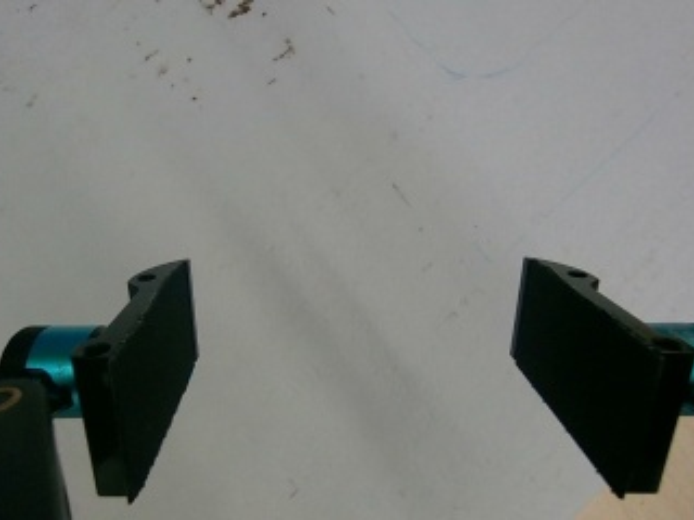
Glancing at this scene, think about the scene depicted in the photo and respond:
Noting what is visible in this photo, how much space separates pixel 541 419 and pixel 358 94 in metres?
0.195

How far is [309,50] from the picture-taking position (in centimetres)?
25.1

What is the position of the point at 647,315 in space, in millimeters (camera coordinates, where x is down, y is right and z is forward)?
(30, 160, 267)

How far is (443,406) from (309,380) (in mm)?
70

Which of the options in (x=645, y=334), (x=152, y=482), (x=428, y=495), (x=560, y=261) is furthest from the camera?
(x=560, y=261)

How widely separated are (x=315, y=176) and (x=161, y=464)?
163mm

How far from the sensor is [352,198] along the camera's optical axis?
0.248 meters

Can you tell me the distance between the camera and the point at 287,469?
230 mm

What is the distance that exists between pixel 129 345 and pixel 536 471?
242 millimetres

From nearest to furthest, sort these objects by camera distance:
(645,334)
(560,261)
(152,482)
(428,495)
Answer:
(645,334) → (152,482) → (428,495) → (560,261)

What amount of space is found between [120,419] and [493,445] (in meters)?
0.223

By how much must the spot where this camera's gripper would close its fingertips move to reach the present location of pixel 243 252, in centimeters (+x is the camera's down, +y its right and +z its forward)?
(-1.0, -5.1, 12.4)

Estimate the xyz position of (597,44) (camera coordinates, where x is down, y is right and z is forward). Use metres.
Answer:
(-0.122, 0.140, 0.277)

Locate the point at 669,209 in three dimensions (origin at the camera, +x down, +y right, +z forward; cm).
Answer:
(-2.8, 17.6, 27.5)

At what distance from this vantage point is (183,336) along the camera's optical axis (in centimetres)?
9.7

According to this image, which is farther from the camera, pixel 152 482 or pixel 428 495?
pixel 428 495

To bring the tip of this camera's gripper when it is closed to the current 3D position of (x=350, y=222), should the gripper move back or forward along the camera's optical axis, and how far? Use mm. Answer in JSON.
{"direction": "forward", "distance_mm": 134}

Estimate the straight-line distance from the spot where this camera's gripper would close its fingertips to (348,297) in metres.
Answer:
0.131

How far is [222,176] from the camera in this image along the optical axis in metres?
0.238

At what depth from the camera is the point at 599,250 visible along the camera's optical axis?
267 mm

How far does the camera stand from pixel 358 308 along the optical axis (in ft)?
0.797

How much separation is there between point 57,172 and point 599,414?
9.72 inches

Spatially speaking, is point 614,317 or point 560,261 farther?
point 560,261

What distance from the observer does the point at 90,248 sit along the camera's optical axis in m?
0.225

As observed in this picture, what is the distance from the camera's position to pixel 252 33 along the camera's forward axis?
0.247 meters

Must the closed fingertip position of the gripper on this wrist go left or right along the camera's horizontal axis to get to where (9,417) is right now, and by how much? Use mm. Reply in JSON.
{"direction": "left", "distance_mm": 40}

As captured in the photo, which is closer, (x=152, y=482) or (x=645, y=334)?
(x=645, y=334)
